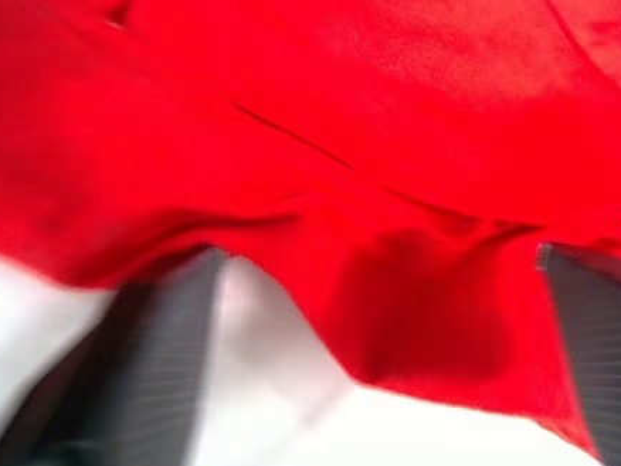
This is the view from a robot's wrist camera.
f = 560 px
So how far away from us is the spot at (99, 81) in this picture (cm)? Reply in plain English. Its depth is about 9.0cm.
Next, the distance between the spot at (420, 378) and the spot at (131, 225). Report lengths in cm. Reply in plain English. I get 6.2cm.
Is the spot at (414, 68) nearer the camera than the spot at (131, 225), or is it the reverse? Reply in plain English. The closer one is the spot at (131, 225).
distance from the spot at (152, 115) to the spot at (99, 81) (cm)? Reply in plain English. ~0.9cm
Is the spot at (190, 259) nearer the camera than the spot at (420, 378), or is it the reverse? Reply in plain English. The closer one is the spot at (190, 259).
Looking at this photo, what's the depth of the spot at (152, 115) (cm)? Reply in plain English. 9.3cm.
